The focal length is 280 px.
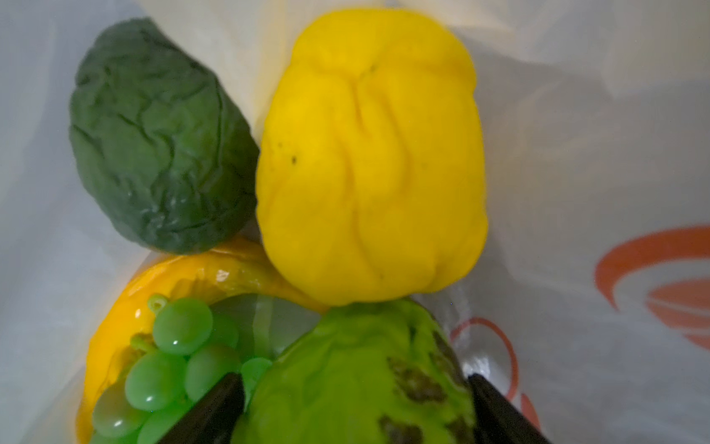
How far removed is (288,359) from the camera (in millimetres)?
77

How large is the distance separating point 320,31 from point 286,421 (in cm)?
8.6

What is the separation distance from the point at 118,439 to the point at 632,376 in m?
0.183

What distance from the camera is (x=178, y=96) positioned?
0.078 meters

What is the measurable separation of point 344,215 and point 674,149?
108 mm

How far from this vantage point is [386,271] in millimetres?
69

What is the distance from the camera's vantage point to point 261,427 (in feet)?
0.218

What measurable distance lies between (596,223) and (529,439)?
71 millimetres

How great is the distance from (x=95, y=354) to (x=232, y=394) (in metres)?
0.080

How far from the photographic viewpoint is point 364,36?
66 millimetres

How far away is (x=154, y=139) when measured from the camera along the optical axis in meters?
0.077

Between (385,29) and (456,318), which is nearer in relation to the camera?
(385,29)

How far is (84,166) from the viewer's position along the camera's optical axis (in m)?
0.080

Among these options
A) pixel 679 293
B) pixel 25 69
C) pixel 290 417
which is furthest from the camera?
pixel 25 69

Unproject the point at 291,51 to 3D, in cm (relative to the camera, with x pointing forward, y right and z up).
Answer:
(7.8, -1.8, 4.4)

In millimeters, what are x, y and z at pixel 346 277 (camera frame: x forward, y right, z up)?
(70, -2, -13)

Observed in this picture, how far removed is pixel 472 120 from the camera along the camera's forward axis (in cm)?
7.0

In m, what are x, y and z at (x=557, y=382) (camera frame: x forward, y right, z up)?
(0.104, 0.075, -0.056)

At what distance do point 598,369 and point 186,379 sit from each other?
146 mm

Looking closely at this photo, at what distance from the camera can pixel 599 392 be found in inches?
3.95

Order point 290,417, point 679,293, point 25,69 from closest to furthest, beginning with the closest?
point 290,417 → point 679,293 → point 25,69

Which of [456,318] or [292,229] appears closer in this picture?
[292,229]

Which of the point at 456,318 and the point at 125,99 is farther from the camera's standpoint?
the point at 456,318
